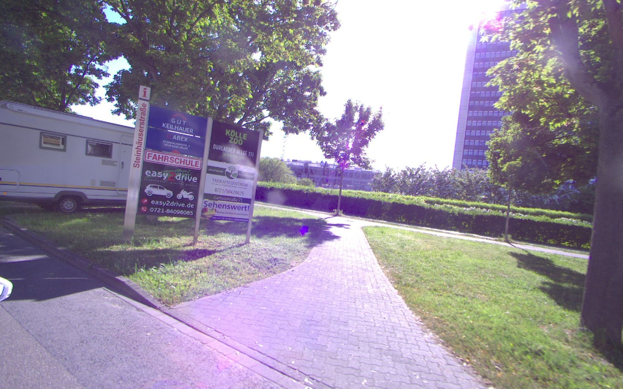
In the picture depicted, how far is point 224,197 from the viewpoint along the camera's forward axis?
25.3 ft

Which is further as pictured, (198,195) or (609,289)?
(198,195)

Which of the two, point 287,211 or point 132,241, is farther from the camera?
point 287,211

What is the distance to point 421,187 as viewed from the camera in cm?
3928

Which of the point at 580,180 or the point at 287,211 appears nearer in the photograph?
the point at 580,180

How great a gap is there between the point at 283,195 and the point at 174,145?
20772 millimetres

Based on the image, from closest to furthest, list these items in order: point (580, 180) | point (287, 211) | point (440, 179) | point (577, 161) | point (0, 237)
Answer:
point (0, 237), point (580, 180), point (577, 161), point (287, 211), point (440, 179)

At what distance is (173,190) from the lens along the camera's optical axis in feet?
23.1

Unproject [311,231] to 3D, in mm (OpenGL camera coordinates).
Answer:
(-61, -1048, -12472)

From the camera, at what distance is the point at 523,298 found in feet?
19.9

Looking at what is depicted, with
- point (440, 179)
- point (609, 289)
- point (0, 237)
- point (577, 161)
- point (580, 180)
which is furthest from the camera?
point (440, 179)

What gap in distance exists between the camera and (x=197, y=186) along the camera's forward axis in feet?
23.8

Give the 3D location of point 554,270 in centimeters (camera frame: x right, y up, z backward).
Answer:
(800, -215, -1061)

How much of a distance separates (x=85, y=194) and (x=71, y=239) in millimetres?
4012

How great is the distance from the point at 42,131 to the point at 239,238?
590 centimetres

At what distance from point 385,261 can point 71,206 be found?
31.2ft

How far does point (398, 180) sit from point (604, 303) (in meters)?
40.9

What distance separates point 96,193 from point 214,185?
527 cm

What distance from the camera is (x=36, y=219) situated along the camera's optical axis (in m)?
8.42

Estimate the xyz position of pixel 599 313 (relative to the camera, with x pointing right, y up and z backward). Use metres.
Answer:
(3.50, -1.30, -3.92)

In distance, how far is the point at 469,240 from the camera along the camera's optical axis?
15911 mm

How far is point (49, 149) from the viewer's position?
30.1 feet

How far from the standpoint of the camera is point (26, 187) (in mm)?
8833
